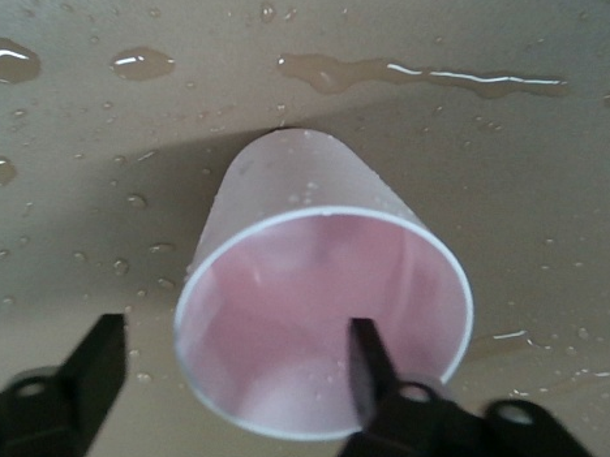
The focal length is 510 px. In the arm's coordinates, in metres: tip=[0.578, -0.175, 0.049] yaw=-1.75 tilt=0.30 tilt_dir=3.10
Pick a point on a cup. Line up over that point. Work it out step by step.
Cup: pixel (309, 246)
Going straight down, the gripper lands at: (237, 355)
Error right in the picture ≈ 0.030 m
Error up in the picture ≈ 0.009 m
Picture right, in the arm's axes = (cos(yaw), sin(yaw)) = (cos(-1.75), sin(-1.75)) = (-0.178, -0.984)
Picture up, in the arm's axes = (-sin(yaw), cos(yaw)) = (0.984, -0.178)
Move = error right · picture right + error up · picture up = 0.030 · (-0.178, -0.984) + 0.009 · (0.984, -0.178) = (0.004, -0.031) m
New position = tip + move = (0.578, -0.175) + (0.004, -0.031) = (0.582, -0.206) m
Length of the move = √(0.004² + (-0.031)²) = 0.031 m
Already lined up (within 0.02 m)? 0.031 ≥ 0.02, so no
